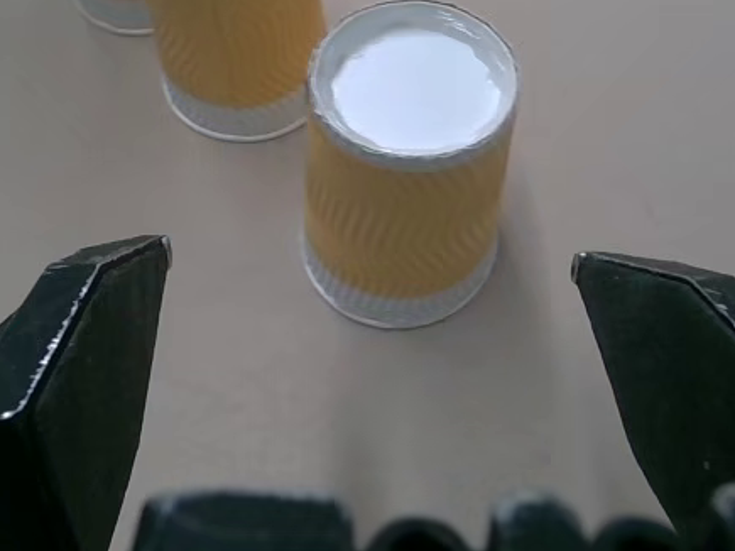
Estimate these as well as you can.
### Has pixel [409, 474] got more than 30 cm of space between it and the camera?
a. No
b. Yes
a

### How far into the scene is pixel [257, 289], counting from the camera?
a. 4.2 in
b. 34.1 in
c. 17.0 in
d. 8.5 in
d

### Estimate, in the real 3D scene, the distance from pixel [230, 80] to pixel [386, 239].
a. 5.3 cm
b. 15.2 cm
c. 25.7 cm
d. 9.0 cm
d

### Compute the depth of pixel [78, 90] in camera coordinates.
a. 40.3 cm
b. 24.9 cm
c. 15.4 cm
b

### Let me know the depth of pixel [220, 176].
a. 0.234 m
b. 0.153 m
a

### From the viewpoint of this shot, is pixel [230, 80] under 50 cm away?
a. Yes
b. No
a

